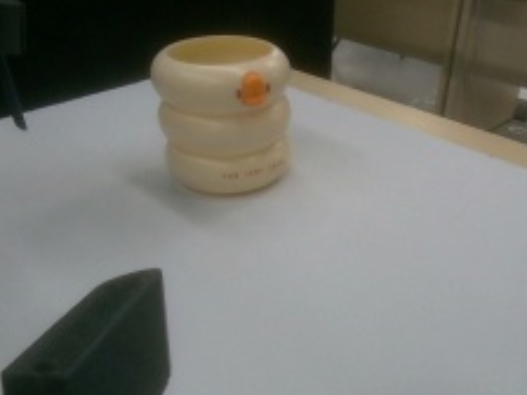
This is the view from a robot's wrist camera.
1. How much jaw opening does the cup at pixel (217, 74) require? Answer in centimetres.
About 9.9 centimetres.
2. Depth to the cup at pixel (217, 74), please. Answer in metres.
0.345 metres, roughly.
